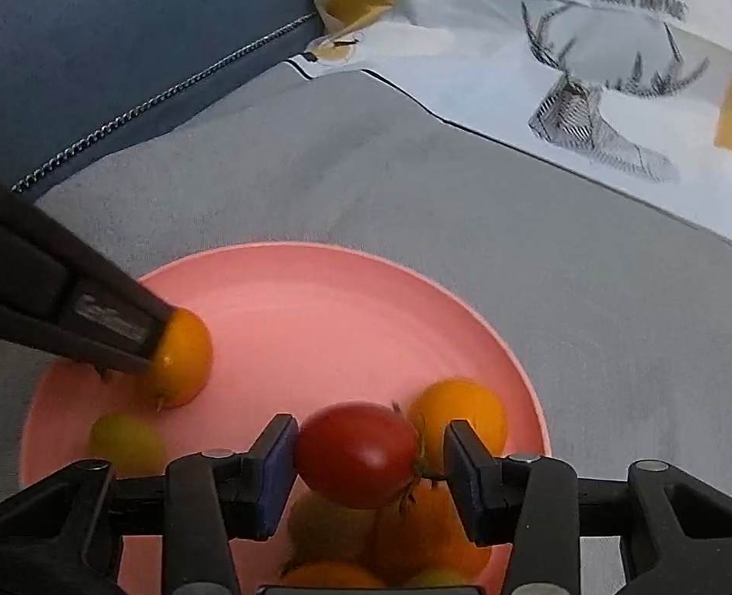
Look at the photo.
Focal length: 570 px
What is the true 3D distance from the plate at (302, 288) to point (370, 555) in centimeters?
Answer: Approx. 13.2 centimetres
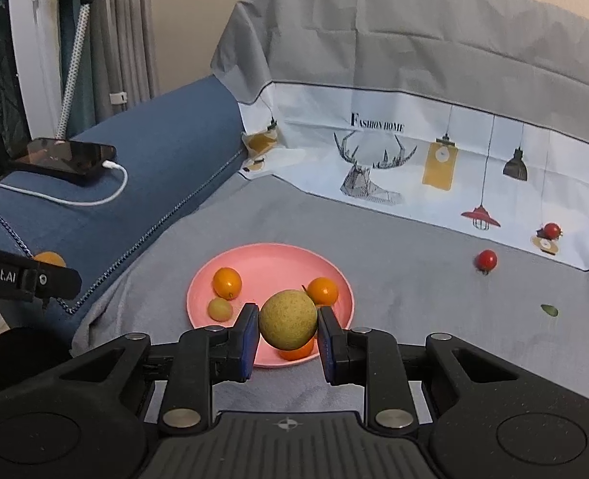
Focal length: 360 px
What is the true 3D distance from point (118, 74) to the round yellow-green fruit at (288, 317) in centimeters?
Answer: Approx. 97.1 centimetres
